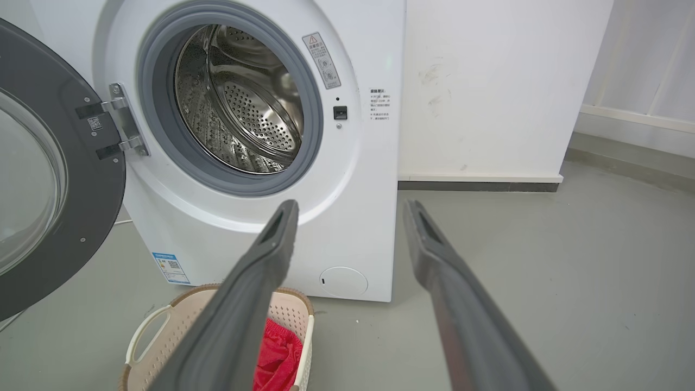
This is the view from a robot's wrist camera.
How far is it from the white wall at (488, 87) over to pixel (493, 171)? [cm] Around 32.1cm, point to point.
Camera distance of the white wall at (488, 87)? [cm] That's 89.7cm.
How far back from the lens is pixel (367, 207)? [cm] I'd say 50.7cm.
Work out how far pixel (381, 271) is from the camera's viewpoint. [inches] 23.4in, roughly.
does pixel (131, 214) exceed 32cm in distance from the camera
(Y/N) Y
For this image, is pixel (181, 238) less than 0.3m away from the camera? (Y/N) N
